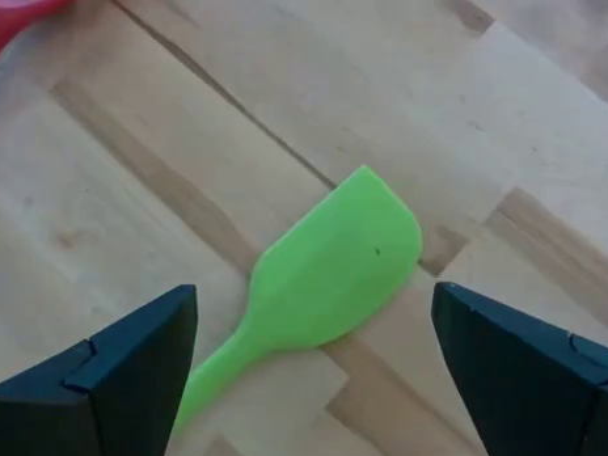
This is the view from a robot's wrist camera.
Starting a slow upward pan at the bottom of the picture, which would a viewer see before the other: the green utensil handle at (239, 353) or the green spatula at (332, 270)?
the green utensil handle
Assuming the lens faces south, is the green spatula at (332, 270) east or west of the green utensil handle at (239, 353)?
west
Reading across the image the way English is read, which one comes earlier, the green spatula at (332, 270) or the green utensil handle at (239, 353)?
the green utensil handle
